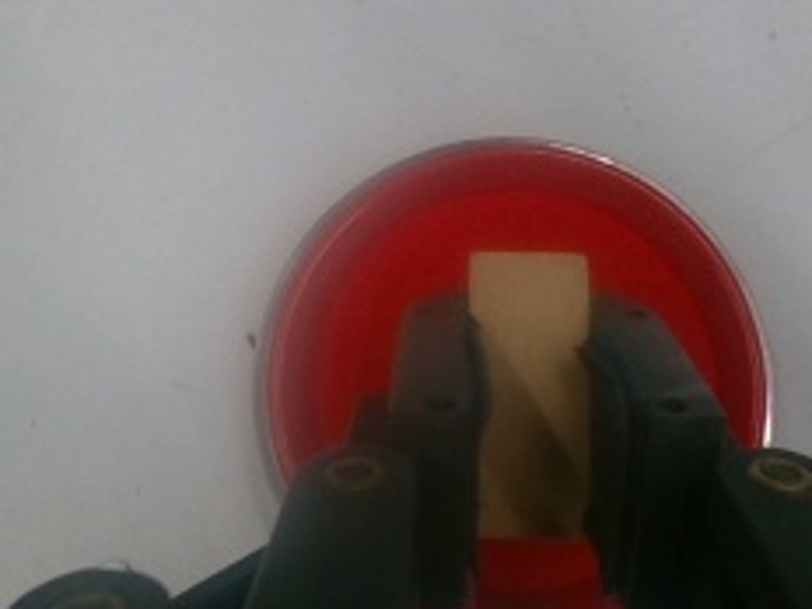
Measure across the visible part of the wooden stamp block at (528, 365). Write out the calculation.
Physical size ≈ 3.3 cm
Edge pixels: (528, 253), (528, 537)
Size in pixels = 537 - 253 = 284 px
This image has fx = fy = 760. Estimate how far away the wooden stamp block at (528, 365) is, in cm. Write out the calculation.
Depth = focal length · physical size / size in pixels = 760 · 3.3 / 284 = 8.8 cm
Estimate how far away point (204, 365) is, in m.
0.129
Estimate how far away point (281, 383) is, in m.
0.117
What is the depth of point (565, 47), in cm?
14.4
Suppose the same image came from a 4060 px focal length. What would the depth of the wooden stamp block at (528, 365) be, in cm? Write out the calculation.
Depth = focal length · physical size / size in pixels = 4060 · 3.3 / 284 = 47.2 cm
